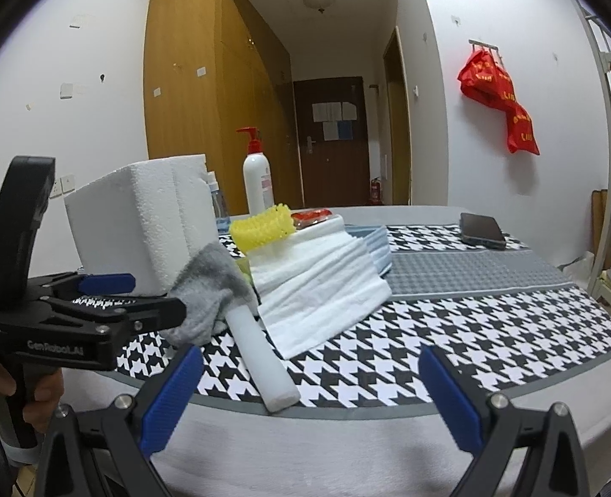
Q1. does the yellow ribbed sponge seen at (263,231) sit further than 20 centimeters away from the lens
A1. Yes

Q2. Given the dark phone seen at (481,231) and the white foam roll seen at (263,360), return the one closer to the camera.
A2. The white foam roll is in front.

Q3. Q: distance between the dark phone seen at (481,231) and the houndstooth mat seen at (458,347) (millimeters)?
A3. About 286 millimeters, straight-line.

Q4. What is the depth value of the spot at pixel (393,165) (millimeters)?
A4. 2647 millimeters, roughly.

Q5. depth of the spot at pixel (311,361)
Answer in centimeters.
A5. About 17.1 centimeters.

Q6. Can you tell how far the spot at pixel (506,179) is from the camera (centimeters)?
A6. About 111.3 centimeters.

